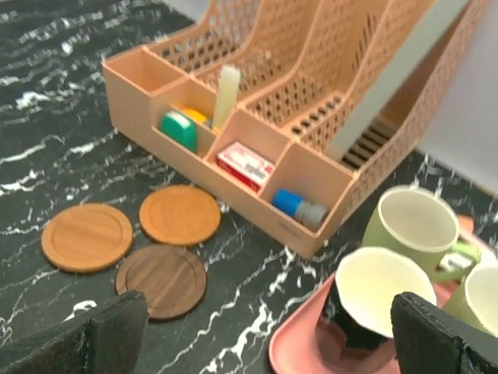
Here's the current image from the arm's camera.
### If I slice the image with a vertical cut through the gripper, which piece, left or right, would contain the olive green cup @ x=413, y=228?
Right

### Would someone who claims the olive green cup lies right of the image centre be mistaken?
No

